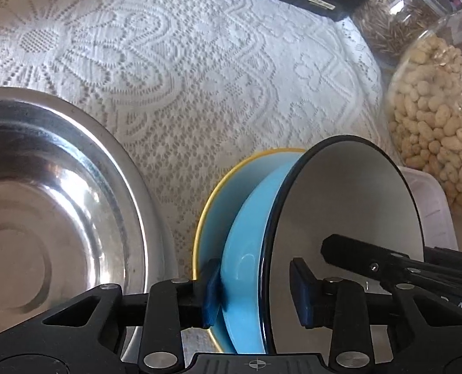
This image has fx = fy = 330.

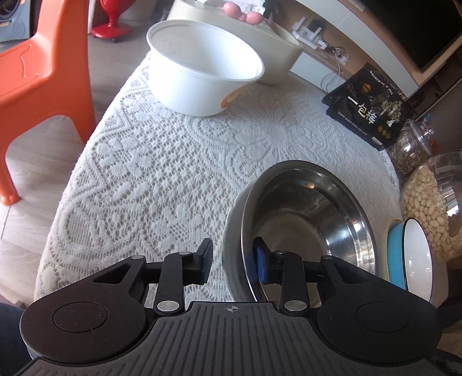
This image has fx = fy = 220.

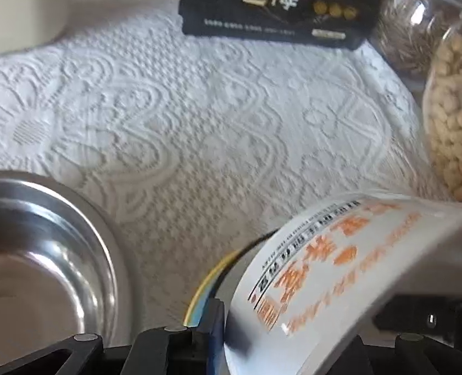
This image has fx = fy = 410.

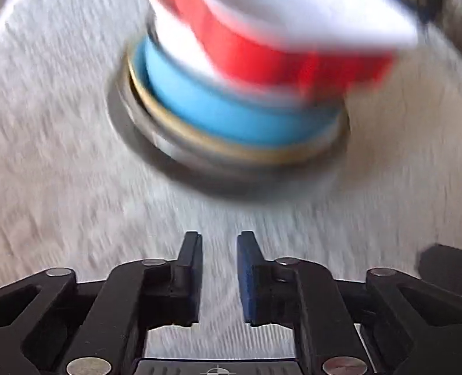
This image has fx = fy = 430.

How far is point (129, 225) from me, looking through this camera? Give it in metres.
0.279 meters
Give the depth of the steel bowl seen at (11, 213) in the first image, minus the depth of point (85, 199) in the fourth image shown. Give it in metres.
-0.112 meters
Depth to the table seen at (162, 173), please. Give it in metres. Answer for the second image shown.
0.202 meters
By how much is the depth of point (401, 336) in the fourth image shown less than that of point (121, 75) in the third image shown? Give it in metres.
0.327 meters
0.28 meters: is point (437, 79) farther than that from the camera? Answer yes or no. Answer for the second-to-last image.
yes
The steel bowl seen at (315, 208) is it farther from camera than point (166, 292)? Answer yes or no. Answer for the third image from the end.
yes
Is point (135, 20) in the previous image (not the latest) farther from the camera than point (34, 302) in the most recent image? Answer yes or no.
yes
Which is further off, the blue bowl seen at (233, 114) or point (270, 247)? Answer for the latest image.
point (270, 247)
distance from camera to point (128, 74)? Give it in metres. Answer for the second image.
0.797 meters
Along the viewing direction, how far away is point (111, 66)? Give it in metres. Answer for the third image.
0.408 meters
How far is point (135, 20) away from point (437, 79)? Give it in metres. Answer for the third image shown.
0.354 meters
